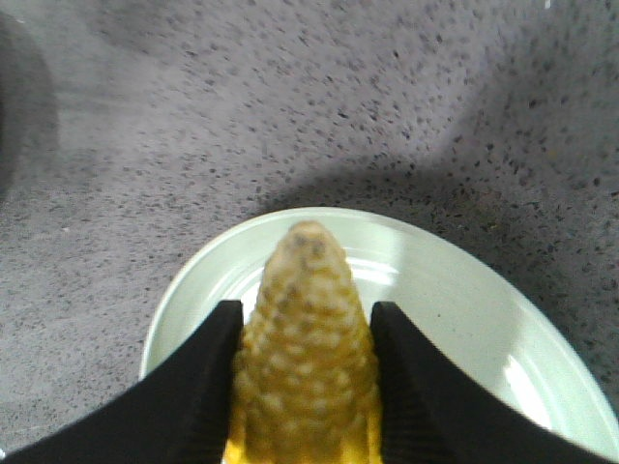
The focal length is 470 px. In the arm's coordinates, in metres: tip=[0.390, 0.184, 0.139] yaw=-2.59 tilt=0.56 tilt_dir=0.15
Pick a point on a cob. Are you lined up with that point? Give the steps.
Cob: pixel (306, 396)
Going straight down, the gripper lands at: (389, 275)
Offset right in the picture ≈ 0.016 m, ignoring height (the point only appears left of the landing spot because of the viewpoint)
Offset up in the picture ≈ 0.002 m
Picture right, in the arm's axes = (cos(yaw), sin(yaw)) = (cos(-2.59), sin(-2.59)) = (-0.852, -0.524)
Picture up, in the arm's axes = (-sin(yaw), cos(yaw)) = (0.524, -0.852)
Move = offset right × picture right + offset up × picture up = 0.016 × (-0.852, -0.524) + 0.002 × (0.524, -0.852) = (-0.013, -0.010) m
Target = tip + move = (0.390, 0.184) + (-0.013, -0.010) = (0.377, 0.174) m
Distance to move = √((-0.013)² + (-0.010)²) = 0.016 m
Lined up (within 0.02 m)? 0.016 < 0.02, so yes
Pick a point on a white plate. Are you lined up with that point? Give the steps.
White plate: pixel (482, 323)
Going straight down, the gripper lands at: (389, 275)
Offset right in the picture ≈ 0.033 m
Offset up in the picture ≈ -0.011 m
Picture right, in the arm's axes = (cos(yaw), sin(yaw)) = (cos(-2.59), sin(-2.59)) = (-0.852, -0.524)
Picture up, in the arm's axes = (-sin(yaw), cos(yaw)) = (0.524, -0.852)
Move = offset right × picture right + offset up × picture up = 0.033 × (-0.852, -0.524) + (-0.011) × (0.524, -0.852) = (-0.034, -0.008) m
Target = tip + move = (0.390, 0.184) + (-0.034, -0.008) = (0.356, 0.176) m
Distance to move = √((-0.034)² + (-0.008)²) = 0.035 m
Lined up (within 0.02 m)? 0.035 ≥ 0.02, so no
